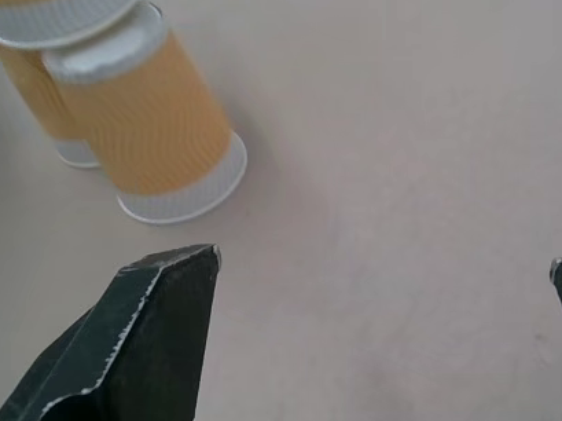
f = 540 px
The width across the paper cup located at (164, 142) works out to 2.3 inches.
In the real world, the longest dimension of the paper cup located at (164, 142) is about 3.5 inches.
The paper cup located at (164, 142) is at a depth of 9.3 inches.
